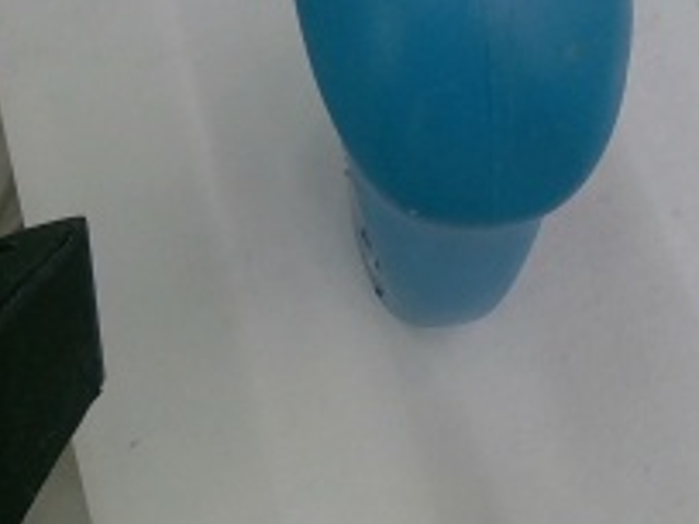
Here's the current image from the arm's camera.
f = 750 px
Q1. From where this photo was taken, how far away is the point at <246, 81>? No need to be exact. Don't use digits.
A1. Twenty-eight centimetres.

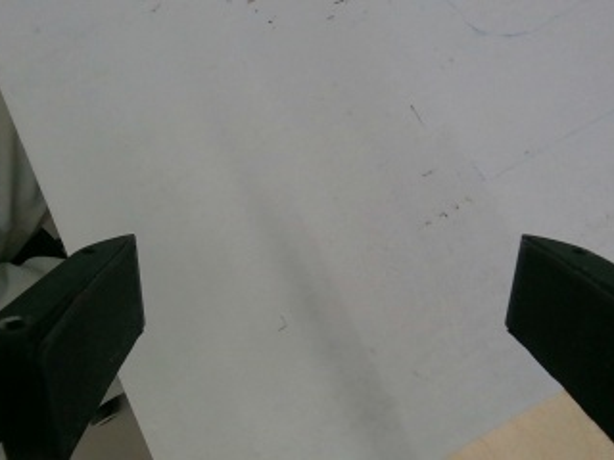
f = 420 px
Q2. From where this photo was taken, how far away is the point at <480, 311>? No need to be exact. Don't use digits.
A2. Twenty-four centimetres.

